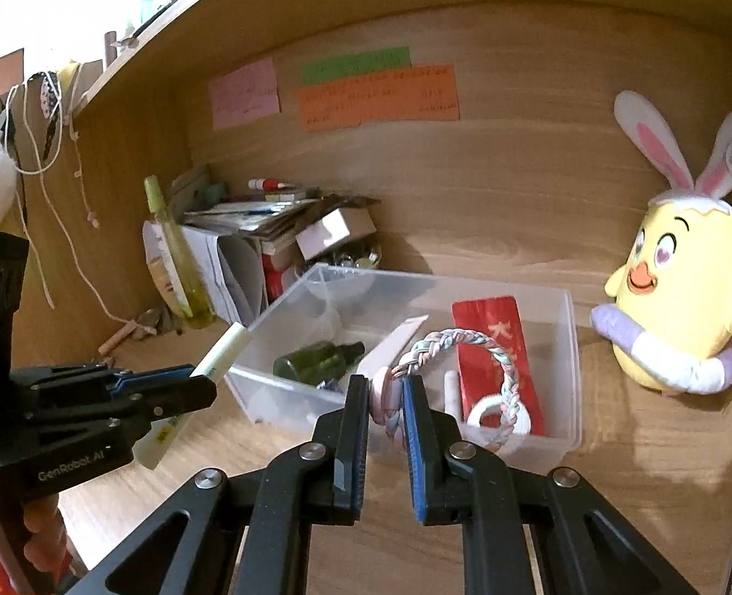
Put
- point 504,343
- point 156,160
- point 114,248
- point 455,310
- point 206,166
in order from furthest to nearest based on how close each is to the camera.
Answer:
point 206,166 → point 156,160 → point 114,248 → point 455,310 → point 504,343

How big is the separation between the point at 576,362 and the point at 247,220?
350 millimetres

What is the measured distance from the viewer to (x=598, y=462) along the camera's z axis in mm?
188

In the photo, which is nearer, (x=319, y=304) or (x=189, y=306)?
(x=319, y=304)

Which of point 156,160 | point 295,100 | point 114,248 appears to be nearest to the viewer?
point 295,100

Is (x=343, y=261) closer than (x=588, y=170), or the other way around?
(x=588, y=170)

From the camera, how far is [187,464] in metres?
0.246

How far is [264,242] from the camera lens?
39.1 cm

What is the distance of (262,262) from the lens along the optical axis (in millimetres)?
408

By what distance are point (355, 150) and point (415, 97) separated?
0.103 meters

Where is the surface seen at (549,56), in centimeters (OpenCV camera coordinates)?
(17.8, -24.1, 23.1)

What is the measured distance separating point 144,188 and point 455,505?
593mm

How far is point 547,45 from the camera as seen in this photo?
22.4 centimetres

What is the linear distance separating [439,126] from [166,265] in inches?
14.95

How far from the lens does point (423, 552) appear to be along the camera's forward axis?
0.167 meters

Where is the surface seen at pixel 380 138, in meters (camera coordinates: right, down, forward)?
(0.016, -0.189, 0.368)

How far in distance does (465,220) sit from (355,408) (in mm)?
325

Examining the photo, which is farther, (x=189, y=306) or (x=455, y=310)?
(x=189, y=306)

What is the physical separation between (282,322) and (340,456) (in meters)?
0.245

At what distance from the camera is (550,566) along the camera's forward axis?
4.6 centimetres

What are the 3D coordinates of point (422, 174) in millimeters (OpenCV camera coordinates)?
(64, -144, 369)

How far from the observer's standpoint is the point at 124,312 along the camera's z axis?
1.467 ft

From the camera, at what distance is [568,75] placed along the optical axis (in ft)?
0.763
